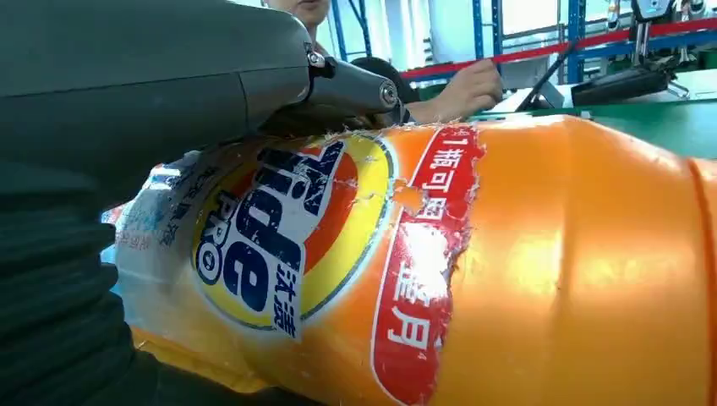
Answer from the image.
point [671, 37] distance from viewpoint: 162 centimeters
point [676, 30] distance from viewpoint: 159 centimeters
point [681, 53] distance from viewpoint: 165 centimeters
